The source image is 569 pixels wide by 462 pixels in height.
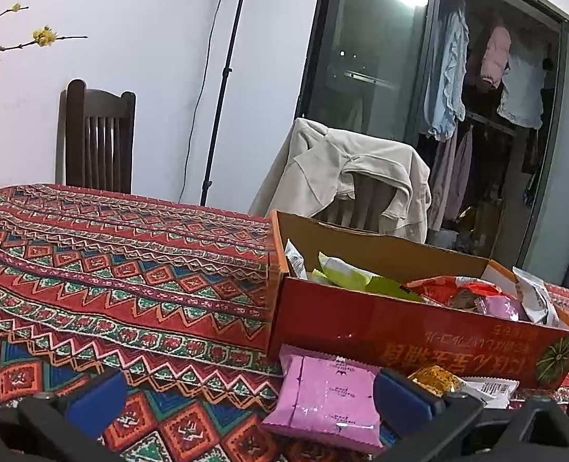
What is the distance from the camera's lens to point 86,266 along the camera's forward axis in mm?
366

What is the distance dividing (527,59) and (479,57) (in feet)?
1.80

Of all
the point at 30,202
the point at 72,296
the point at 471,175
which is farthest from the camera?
the point at 471,175

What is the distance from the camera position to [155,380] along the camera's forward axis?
226mm

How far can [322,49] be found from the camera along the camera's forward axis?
6.339 ft

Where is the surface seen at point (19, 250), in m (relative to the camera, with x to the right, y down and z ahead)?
(-0.290, 0.013, 0.354)

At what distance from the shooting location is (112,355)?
236 mm

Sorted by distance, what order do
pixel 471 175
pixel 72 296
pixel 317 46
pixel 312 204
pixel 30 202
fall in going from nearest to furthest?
pixel 72 296, pixel 30 202, pixel 312 204, pixel 317 46, pixel 471 175

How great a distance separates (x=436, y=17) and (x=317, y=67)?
82.2 cm

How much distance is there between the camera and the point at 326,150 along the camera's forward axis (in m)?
1.25

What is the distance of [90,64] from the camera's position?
2.716ft

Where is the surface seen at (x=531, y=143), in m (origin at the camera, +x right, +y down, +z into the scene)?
(2.549, -0.973, 3.333)

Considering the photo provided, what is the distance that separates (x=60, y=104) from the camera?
73.4 cm

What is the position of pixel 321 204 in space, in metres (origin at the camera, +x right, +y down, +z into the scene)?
(0.121, -0.087, 1.255)

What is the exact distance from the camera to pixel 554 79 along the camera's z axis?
2.48m

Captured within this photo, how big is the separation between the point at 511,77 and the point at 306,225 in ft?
10.06

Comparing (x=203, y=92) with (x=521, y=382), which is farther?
(x=203, y=92)

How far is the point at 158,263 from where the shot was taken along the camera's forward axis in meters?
0.41

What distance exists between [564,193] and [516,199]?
135.5 cm

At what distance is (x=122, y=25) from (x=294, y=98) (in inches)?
44.06

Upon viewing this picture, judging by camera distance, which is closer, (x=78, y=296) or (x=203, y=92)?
(x=78, y=296)

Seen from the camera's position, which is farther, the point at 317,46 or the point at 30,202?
the point at 317,46

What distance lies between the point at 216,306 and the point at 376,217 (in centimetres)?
103.9
